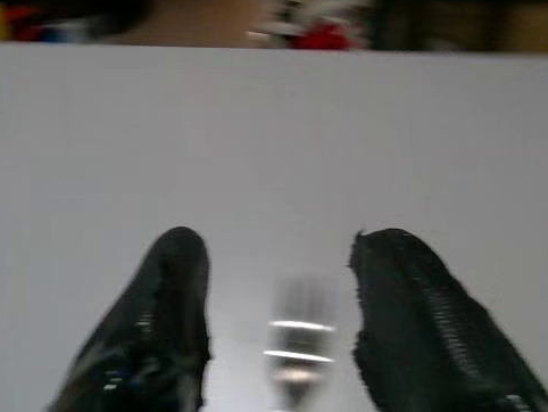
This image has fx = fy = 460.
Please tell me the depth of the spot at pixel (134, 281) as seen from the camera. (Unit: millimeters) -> 79 millimeters
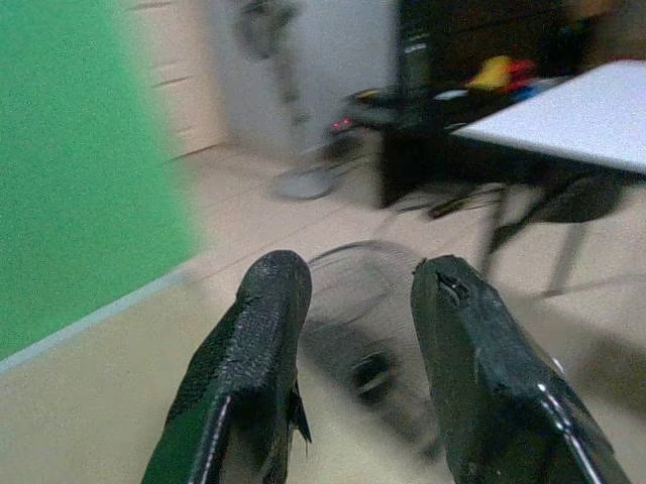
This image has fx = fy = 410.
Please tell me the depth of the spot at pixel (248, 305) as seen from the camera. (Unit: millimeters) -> 69 millimeters
